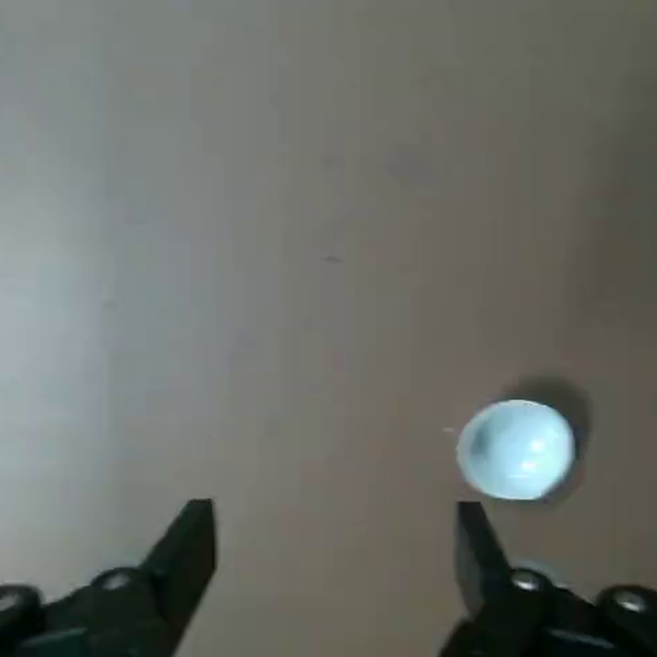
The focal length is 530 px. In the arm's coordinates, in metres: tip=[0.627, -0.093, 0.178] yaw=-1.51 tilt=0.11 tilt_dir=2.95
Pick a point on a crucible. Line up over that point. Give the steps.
Crucible: pixel (515, 449)
Spot straight below the gripper: (361, 357)
Error right in the image ~ 0.095 m
Error up in the image ~ -0.057 m
Image right, in the arm's axes = (cos(yaw), sin(yaw)) = (cos(-1.51), sin(-1.51)) = (0.061, -0.998)
Image up, in the arm's axes = (-sin(yaw), cos(yaw)) = (0.998, 0.061)
Move = error right * image right + error up * image up = 0.095 * (0.061, -0.998) + (-0.057) * (0.998, 0.061) = (-0.051, -0.098) m
Goal = tip + move = (0.627, -0.093) + (-0.051, -0.098) = (0.576, -0.191) m
Length of the move = sqrt((-0.051)**2 + (-0.098)**2) = 0.110 m
Already lined up (within 0.02 m)? 0.110 >= 0.02, so no
